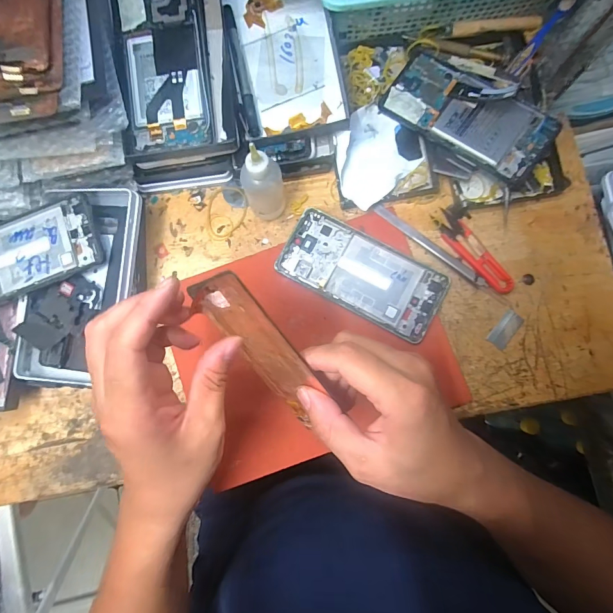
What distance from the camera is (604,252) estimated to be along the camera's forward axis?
34.8cm

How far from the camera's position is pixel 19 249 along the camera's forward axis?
13.33 inches

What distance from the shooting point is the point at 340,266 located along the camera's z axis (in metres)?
0.356

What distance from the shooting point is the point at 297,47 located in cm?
34.3

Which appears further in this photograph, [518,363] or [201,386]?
[518,363]

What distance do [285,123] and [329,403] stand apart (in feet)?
0.855

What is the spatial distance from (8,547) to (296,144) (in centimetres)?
79.5

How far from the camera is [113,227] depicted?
34.4cm

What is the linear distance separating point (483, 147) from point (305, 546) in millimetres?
391

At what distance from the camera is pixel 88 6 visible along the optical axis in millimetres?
270

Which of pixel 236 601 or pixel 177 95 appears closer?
pixel 236 601

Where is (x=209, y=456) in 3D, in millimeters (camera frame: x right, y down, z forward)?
(-61, 95, 227)

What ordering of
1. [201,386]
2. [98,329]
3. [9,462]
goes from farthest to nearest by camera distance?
1. [9,462]
2. [201,386]
3. [98,329]

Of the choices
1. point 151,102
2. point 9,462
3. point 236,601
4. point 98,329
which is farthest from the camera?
point 9,462

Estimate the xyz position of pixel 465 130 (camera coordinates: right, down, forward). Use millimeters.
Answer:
(150, -166, 338)

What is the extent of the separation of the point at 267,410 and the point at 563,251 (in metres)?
0.325

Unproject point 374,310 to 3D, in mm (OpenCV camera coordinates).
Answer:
(66, 4, 349)

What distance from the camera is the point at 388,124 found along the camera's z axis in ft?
1.177

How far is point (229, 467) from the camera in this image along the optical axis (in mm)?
336

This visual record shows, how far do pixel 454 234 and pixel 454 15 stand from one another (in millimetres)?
212

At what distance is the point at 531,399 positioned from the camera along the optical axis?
33.6 cm

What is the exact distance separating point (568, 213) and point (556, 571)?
30.7 centimetres

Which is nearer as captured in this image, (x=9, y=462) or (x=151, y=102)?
(x=151, y=102)
